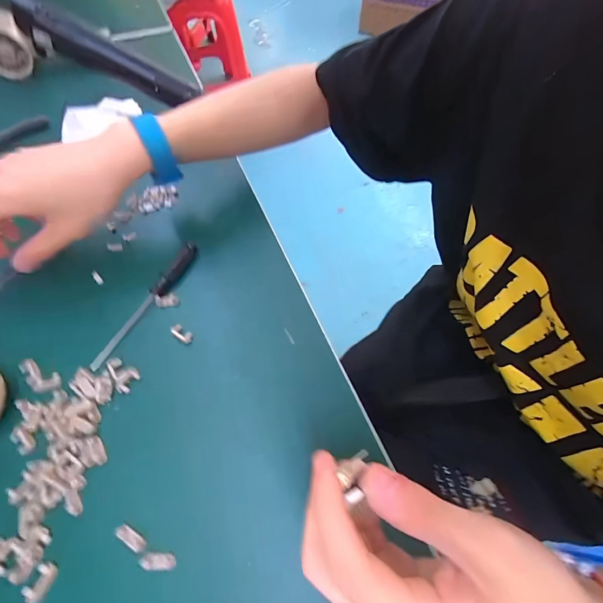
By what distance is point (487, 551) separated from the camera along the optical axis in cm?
13.7

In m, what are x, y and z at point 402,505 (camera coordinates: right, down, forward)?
(0.044, 0.089, 0.145)

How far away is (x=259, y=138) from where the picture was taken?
338 millimetres

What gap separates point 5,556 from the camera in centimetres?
20.3

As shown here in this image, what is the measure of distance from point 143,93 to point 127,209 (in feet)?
0.523

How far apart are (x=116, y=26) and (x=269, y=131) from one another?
542 mm

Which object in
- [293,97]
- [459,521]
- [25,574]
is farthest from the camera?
[293,97]

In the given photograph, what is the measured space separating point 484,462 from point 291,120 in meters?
0.411

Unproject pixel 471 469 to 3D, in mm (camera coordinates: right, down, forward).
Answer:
(179, 177, 348)

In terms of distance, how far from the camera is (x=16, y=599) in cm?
19.4

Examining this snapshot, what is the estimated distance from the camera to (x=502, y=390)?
0.326 meters

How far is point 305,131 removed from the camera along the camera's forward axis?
36.0cm

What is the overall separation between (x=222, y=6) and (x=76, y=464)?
1.716 m

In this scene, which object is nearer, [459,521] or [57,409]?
[459,521]

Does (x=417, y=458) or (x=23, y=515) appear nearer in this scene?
(x=23, y=515)

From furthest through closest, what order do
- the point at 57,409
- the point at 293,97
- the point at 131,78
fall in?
the point at 131,78
the point at 293,97
the point at 57,409

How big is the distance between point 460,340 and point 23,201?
41.5 centimetres

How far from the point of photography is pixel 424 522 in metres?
0.142

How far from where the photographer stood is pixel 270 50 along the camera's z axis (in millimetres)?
1969

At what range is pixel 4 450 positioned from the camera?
0.257 metres

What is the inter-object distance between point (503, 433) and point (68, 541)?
387 millimetres

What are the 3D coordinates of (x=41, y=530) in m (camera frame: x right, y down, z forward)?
(-0.166, 0.146, 0.211)

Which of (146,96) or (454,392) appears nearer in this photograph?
(454,392)
